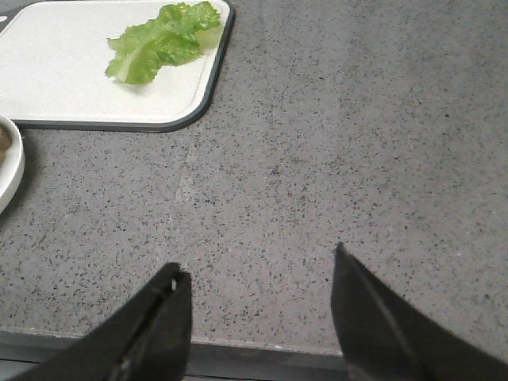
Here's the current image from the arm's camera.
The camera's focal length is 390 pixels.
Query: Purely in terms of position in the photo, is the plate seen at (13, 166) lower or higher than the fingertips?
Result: The plate seen at (13, 166) is higher in the photo.
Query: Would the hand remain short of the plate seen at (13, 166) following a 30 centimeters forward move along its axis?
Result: No.
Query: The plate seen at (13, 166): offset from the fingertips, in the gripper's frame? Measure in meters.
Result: It's 0.222 meters left, 0.042 meters down and 0.242 meters forward.
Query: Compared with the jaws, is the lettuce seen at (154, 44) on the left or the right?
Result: Left, as far as I can tell.
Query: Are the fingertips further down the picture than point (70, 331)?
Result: No.
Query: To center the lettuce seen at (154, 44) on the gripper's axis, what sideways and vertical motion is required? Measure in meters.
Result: Move 0.115 meters left and 0.060 meters up.
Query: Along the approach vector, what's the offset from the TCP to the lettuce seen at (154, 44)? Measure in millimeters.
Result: It's 369 millimeters.
